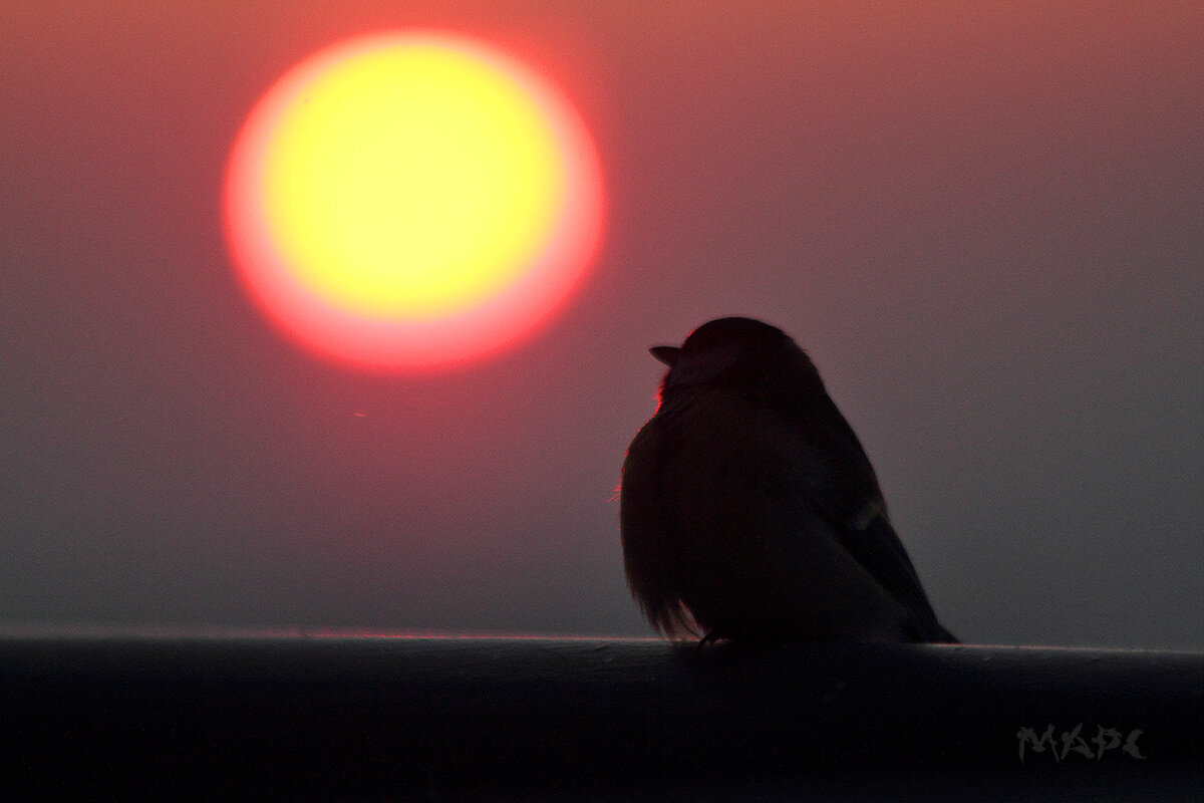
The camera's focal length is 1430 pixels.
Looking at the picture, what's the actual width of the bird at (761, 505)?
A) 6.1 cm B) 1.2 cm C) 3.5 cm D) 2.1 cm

A

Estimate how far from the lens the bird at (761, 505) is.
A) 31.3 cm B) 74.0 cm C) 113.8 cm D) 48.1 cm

A

